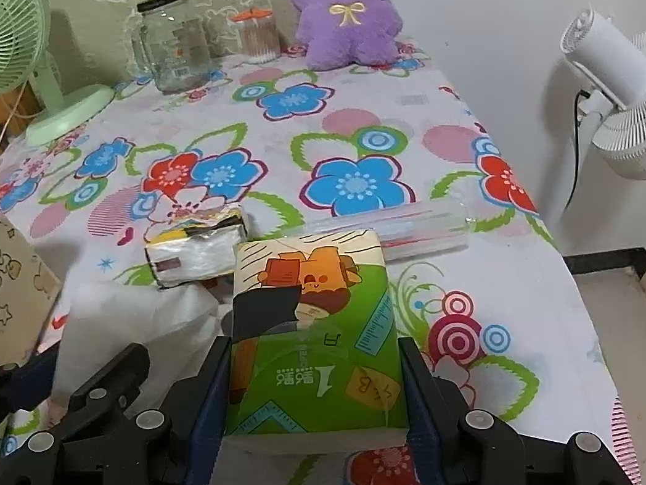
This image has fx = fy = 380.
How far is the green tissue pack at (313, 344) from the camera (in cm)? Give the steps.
Actual size ≈ 4.8 cm
Edge pixels: (232, 352), (395, 336)
Size in pixels = √((395 − 232)² + (352 − 336)²) = 164 px
Distance = focal length × actual size ÷ size in pixels = 380 × 4.8 ÷ 164 = 11.1 cm
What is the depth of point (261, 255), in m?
0.127
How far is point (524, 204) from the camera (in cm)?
24.0
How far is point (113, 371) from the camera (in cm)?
12.2
